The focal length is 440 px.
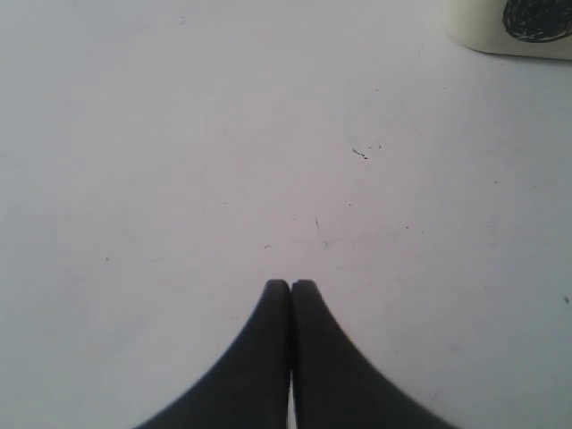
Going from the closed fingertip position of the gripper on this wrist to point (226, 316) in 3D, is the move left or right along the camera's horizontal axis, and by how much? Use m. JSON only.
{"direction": "left", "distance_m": 0.032}

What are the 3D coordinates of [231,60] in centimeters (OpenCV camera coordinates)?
(-4.9, -12.3, 40.3)

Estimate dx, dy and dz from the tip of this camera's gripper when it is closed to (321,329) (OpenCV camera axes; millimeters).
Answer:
(6, -5, -31)

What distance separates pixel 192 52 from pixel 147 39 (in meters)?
0.055

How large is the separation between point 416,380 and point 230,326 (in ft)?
0.309

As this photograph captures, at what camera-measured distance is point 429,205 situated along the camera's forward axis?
278mm

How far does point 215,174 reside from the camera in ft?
0.997

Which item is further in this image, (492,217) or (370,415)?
(492,217)

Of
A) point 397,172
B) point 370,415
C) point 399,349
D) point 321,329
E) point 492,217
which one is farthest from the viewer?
point 397,172

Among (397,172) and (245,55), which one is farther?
(245,55)

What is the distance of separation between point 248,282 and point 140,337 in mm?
61

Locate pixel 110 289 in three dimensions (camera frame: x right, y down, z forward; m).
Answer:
(-0.097, 0.053, 0.247)

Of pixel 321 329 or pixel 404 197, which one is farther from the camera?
pixel 404 197

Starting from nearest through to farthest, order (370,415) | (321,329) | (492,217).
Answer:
(370,415) < (321,329) < (492,217)

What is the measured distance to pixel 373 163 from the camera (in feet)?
1.003

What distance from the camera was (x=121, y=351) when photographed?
22.3 centimetres

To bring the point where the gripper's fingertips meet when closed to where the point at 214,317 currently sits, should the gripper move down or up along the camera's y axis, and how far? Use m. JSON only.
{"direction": "down", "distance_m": 0.033}

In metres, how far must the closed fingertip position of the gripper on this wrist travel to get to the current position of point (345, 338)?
0.036

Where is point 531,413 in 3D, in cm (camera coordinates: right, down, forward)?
(11.0, 9.7, 19.7)

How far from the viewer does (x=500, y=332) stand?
0.222 meters

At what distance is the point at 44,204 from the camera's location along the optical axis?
292 millimetres

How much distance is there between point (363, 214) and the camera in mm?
275

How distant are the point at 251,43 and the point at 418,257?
0.269 meters

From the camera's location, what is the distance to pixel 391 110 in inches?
13.52

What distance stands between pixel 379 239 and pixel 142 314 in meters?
0.140

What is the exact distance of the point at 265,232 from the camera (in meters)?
0.269

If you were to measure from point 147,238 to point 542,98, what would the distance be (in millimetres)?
311
